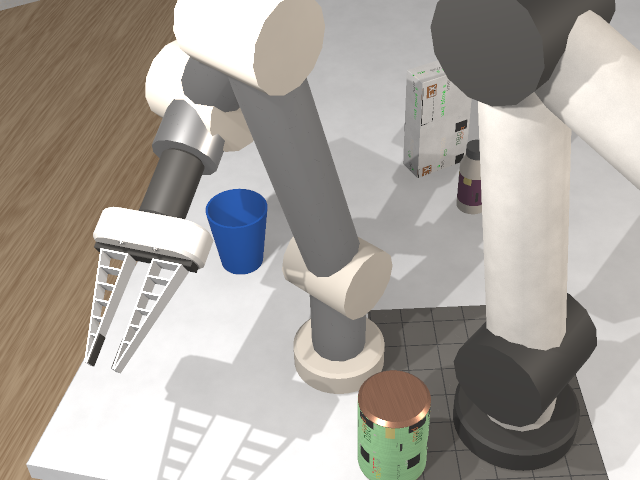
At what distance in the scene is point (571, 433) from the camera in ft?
3.27

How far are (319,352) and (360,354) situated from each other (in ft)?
0.16

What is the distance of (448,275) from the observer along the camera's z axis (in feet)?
4.04

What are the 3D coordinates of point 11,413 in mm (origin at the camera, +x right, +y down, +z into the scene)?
(-706, 397, 2143)

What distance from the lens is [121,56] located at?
3.33 metres

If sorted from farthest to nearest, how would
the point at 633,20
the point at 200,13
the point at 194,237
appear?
the point at 633,20
the point at 194,237
the point at 200,13

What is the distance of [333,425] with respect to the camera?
1.05 meters

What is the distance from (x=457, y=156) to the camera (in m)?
1.40

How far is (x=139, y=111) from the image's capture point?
10.040ft

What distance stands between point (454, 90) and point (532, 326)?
0.51m

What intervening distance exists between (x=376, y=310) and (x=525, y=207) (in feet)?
1.31

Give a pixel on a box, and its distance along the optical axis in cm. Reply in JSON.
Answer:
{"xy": [434, 120], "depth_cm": 133.2}

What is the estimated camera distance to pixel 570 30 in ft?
2.35

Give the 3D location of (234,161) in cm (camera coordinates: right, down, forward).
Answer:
(-13.1, -12.0, 143.1)

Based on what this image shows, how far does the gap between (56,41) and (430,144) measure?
7.939ft

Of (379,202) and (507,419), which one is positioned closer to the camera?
(507,419)

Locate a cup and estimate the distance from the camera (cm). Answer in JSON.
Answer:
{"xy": [241, 240], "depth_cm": 119.2}

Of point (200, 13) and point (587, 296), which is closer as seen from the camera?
point (200, 13)

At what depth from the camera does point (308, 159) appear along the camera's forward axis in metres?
0.84
